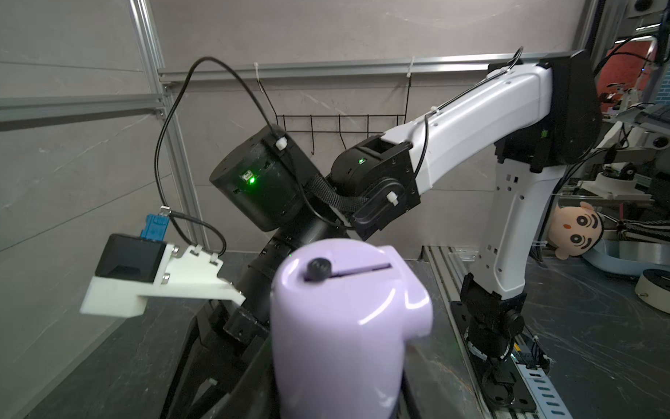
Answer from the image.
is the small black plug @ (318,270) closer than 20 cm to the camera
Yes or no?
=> yes
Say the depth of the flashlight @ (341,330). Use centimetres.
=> approx. 6 cm
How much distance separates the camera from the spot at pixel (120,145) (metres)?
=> approx. 0.57 m
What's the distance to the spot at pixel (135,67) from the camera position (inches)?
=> approx. 23 in
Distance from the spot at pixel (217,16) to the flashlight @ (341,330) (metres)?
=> approx. 0.76 m
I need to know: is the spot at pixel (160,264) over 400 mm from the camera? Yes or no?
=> no
